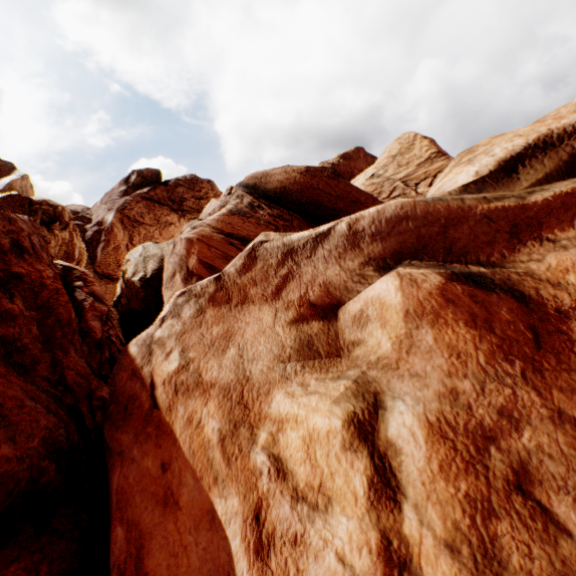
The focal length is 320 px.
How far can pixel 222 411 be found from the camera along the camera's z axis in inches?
169

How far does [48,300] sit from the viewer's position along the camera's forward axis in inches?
261

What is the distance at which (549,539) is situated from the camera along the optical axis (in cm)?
246

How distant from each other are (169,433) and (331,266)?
3294 millimetres

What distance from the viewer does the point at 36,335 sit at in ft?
20.6

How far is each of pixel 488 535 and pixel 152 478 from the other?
383 centimetres

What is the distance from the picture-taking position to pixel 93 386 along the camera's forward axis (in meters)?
6.87

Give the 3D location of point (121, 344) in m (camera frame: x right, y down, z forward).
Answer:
(-5.92, 2.00, 11.33)

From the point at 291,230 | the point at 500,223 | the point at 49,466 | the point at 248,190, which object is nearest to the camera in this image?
the point at 500,223

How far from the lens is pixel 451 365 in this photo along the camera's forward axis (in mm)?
3114

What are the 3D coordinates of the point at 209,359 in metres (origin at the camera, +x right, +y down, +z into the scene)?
(-1.21, 1.09, 4.92)

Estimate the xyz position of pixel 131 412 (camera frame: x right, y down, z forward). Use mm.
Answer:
(-2399, 1910, 4921)

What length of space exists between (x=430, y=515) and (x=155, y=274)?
13.3m

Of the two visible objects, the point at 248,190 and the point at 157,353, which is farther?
the point at 248,190

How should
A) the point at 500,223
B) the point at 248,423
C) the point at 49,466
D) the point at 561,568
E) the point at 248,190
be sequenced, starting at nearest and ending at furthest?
the point at 561,568, the point at 500,223, the point at 248,423, the point at 49,466, the point at 248,190

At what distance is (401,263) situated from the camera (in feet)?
13.0

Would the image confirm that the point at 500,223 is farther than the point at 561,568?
Yes

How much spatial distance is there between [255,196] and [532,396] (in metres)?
11.0

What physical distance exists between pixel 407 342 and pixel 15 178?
22852mm

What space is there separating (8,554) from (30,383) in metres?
2.72

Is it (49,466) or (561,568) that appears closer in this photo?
(561,568)

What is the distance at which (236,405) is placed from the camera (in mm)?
4288

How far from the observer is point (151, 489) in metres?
4.23
